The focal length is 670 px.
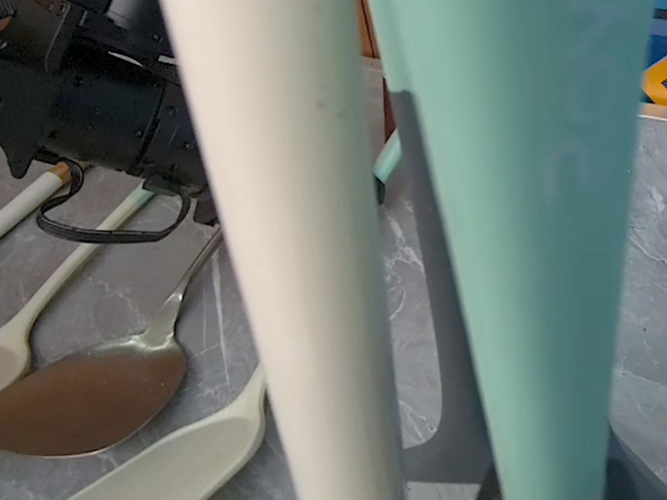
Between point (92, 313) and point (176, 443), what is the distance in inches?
5.86

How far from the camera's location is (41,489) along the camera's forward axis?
47.2cm

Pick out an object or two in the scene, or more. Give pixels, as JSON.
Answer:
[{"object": "hanging spatula", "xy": [513, 47]}]

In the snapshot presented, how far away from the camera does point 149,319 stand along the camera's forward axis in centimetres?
53.5

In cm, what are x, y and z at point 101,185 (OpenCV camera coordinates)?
(-17.9, -5.8, 65.4)

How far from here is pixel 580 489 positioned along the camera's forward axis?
0.244 feet

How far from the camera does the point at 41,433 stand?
17.75 inches

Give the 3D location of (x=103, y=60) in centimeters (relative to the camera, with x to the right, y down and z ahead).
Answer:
(-11.4, -9.7, 40.3)

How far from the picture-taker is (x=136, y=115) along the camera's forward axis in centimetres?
41.1

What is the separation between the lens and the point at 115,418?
451 millimetres

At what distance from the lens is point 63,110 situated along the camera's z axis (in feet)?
1.29

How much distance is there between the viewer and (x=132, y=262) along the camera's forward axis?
0.58m

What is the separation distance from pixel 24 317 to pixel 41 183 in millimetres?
136
